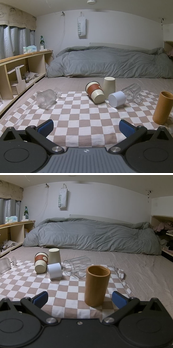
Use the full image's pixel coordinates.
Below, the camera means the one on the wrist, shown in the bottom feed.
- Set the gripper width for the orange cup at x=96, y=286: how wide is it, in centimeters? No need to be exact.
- About 7 cm, judging by the image.
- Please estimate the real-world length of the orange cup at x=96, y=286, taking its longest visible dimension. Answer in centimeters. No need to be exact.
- Probably 14 cm.
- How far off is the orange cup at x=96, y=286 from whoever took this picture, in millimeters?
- The orange cup at x=96, y=286 sits about 265 mm away.
